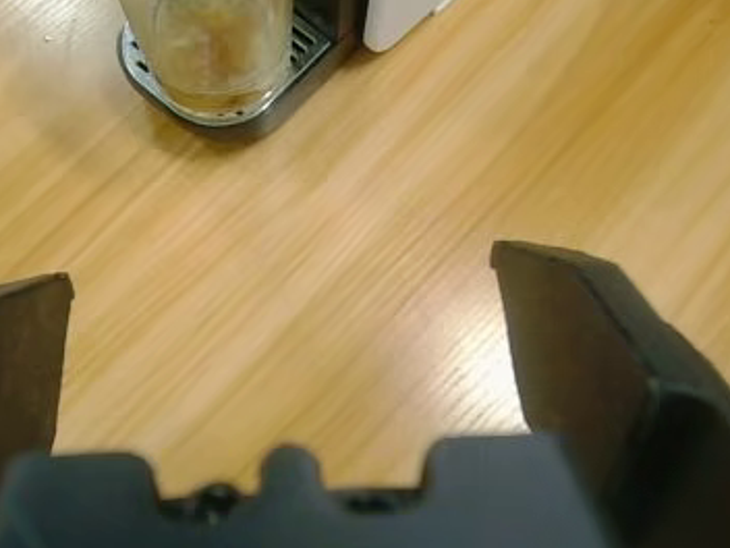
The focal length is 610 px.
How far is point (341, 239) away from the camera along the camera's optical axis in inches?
10.94

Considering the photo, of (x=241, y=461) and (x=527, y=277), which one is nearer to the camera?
(x=527, y=277)

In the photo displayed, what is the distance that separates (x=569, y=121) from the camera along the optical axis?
1.021 ft

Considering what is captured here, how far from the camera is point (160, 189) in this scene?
0.906 ft

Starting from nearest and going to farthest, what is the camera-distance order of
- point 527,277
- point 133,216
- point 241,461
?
point 527,277
point 241,461
point 133,216

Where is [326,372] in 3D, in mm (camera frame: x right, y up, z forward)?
(-16, -41, 257)

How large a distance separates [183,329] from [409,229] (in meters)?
0.110

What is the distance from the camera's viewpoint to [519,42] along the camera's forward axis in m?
0.324

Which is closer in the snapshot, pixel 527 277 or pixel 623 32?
pixel 527 277

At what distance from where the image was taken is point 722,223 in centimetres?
30.1

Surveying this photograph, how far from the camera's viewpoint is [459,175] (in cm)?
29.5

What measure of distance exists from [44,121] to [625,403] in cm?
28.5

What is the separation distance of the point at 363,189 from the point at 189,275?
88mm

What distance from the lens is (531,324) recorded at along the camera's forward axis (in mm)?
116

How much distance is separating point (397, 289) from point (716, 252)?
14.1 centimetres

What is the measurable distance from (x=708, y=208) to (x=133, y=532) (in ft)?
1.019

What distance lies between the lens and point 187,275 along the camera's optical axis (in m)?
0.264

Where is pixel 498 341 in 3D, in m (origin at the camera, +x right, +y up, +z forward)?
(0.056, -0.029, 0.270)

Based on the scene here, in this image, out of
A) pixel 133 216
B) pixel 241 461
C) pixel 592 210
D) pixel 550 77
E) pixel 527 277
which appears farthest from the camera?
pixel 550 77

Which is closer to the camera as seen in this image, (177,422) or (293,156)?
(177,422)

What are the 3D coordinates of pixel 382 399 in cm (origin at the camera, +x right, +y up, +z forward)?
(0.7, -5.2, 25.6)

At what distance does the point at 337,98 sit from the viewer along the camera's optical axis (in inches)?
11.91

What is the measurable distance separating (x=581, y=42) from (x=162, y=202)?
0.217 metres
